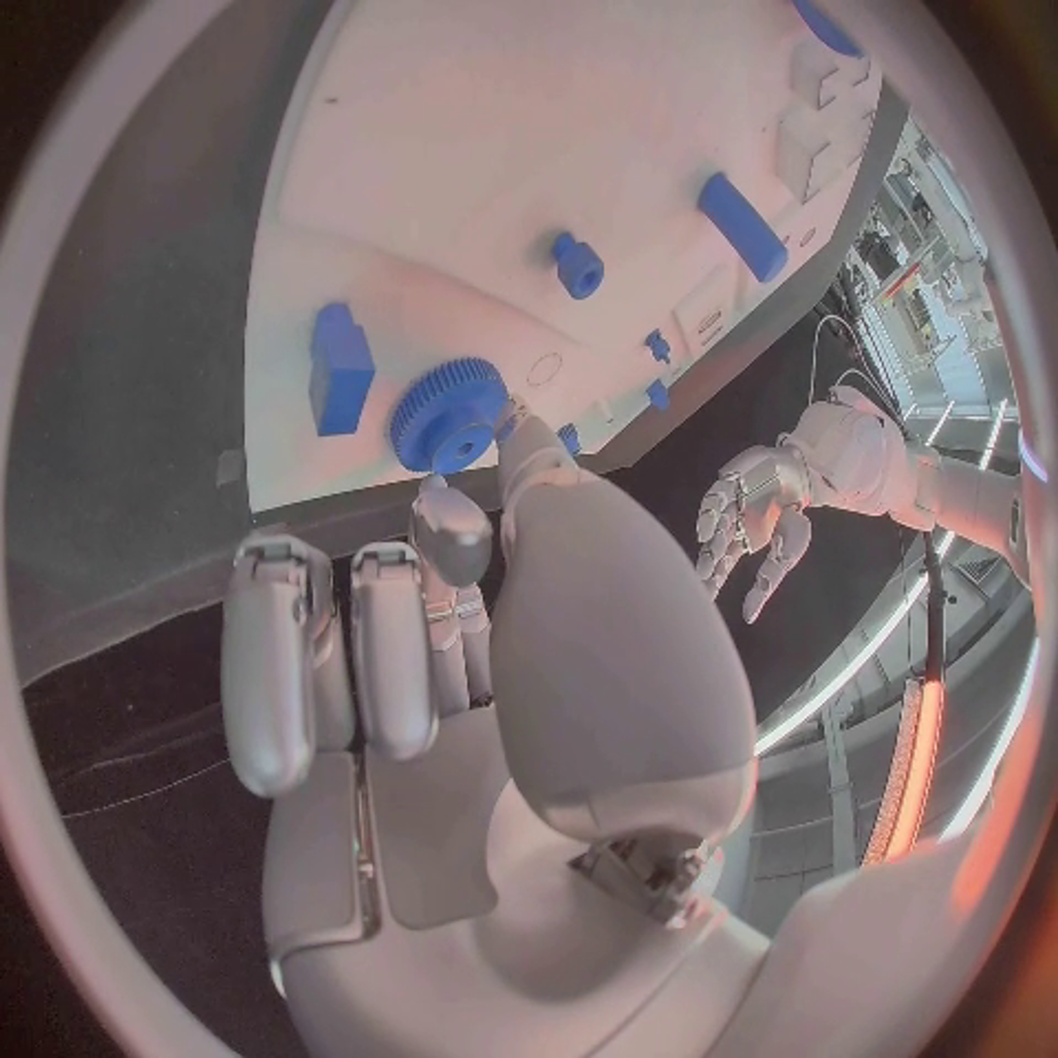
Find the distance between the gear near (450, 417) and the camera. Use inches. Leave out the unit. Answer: 5.4
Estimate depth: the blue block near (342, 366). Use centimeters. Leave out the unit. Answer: 6.2
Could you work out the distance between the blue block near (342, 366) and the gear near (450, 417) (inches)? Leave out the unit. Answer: 3.0
